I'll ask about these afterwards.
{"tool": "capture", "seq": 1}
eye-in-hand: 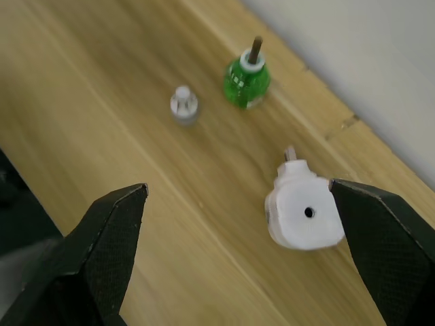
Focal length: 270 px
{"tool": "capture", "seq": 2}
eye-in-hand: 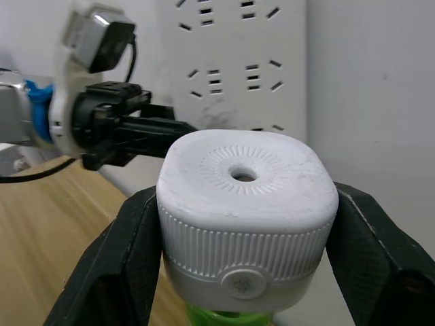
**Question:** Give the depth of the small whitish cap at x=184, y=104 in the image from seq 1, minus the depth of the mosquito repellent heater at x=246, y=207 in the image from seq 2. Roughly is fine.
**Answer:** 175 mm.

